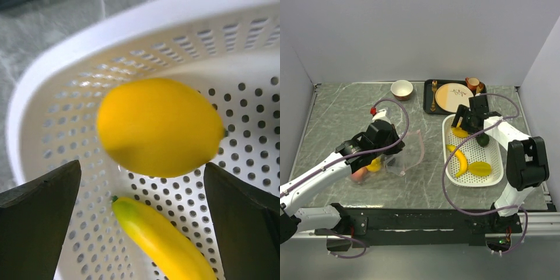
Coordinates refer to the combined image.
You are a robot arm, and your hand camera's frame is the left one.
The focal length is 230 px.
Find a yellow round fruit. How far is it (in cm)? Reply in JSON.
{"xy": [158, 125], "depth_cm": 13.7}
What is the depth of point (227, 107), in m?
0.173
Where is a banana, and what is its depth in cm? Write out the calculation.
Position in the image: (161, 239)
Edge pixels: (148, 255), (177, 229)
Span in the image = sqrt((177 - 148)^2 + (255 - 229)^2) = 39 px
Real span ≈ 3.4 cm
Depth = focal length * real span / span in the image = 230 * 3.4 / 39 = 20.1 cm
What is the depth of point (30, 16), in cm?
20.9
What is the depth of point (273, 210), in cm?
7.1
